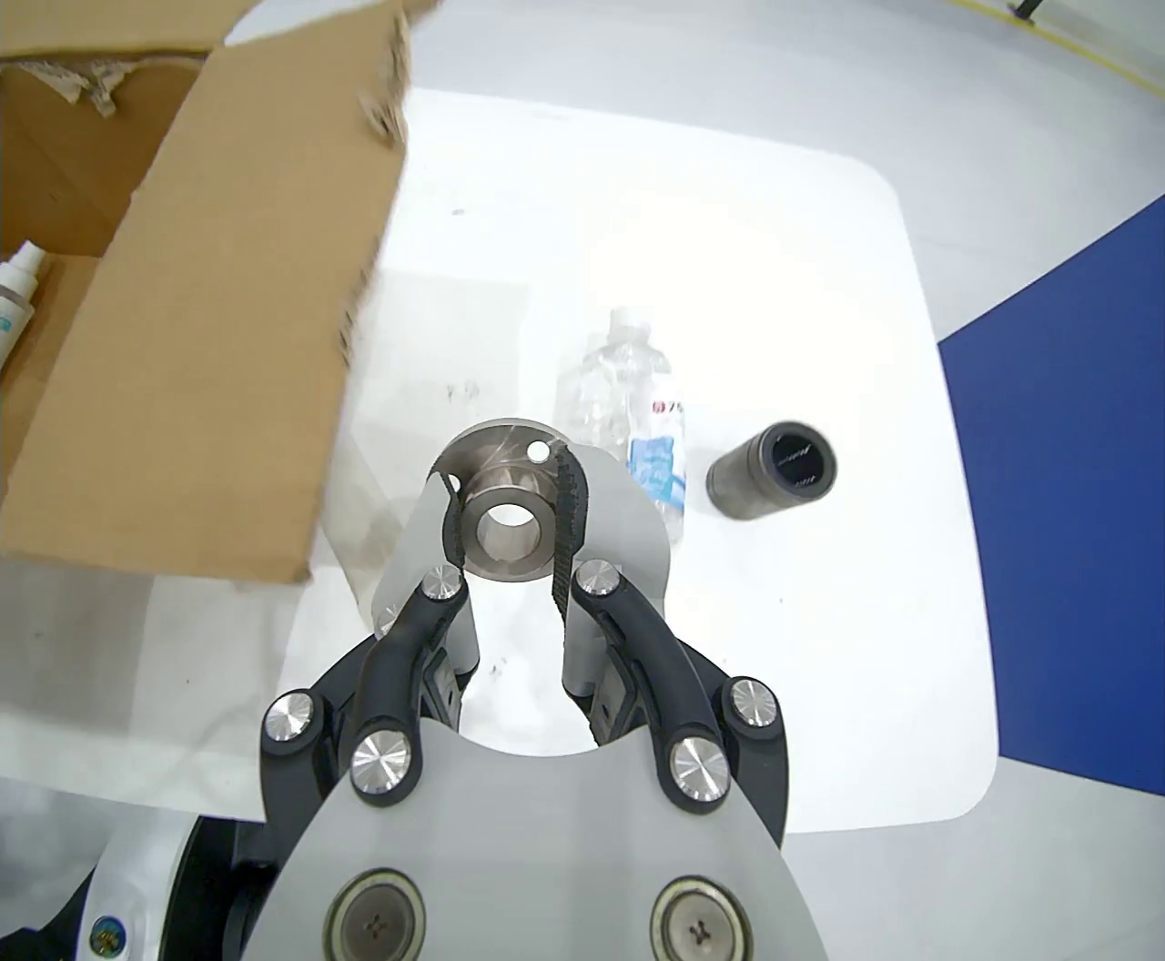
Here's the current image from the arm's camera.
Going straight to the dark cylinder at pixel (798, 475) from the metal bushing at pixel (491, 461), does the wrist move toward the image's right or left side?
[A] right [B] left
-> [A]
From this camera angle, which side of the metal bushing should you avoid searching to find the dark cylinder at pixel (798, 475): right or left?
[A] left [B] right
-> [A]
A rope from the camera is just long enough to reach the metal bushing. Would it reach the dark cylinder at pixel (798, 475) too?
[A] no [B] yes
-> [A]
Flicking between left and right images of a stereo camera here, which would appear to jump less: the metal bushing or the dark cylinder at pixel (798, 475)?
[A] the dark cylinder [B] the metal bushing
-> [A]
